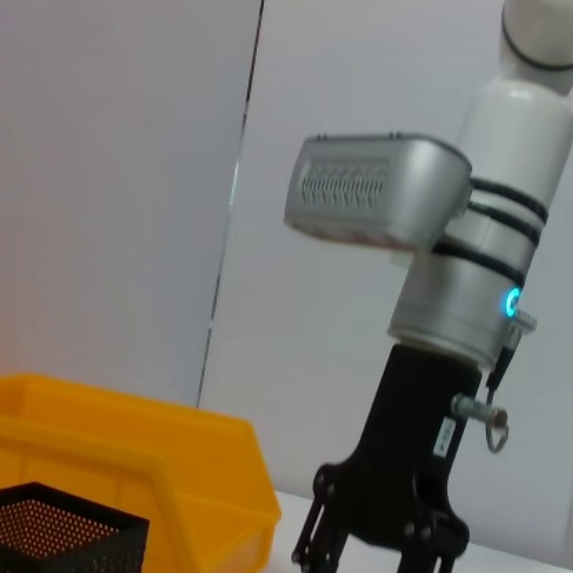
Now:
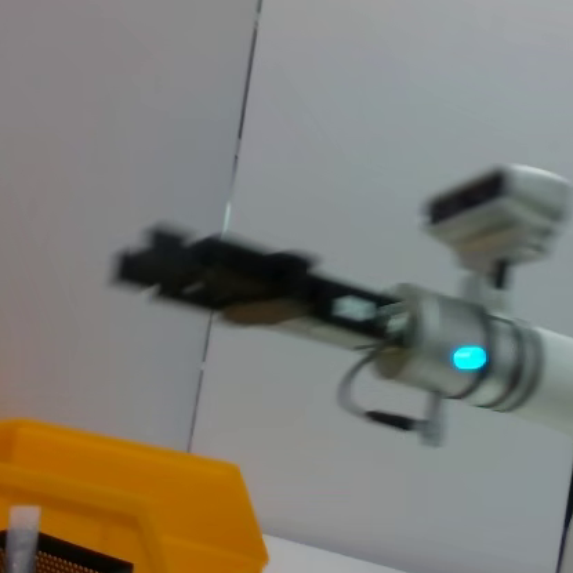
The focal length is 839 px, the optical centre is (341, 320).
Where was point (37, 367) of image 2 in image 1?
[46, 322]
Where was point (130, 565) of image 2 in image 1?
[145, 521]
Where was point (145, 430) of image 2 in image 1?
[154, 386]
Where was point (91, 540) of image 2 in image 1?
[104, 496]
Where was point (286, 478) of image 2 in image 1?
[295, 435]
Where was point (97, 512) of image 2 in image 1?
[110, 468]
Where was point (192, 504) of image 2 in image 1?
[204, 460]
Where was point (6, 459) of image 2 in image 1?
[15, 414]
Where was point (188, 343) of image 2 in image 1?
[196, 298]
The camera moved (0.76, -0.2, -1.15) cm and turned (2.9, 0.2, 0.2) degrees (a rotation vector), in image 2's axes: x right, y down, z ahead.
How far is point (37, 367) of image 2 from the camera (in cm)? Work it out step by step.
Match in image 1: (46, 322)
Lens distortion: small
With the camera's turn undone = (46, 322) rotated by (-2.9, -0.2, -0.2) degrees = (42, 366)
Shift in x = 42 - 37 = 5 px, too small to triangulate
Depth ≈ 66.2 cm
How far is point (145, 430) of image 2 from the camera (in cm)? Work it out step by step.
Match in image 1: (154, 386)
Lens distortion: small
With the camera's turn undone = (154, 386) rotated by (-2.9, -0.2, -0.2) degrees = (150, 430)
Shift in x = 150 - 145 = 5 px, too small to triangulate
Depth ≈ 83.4 cm
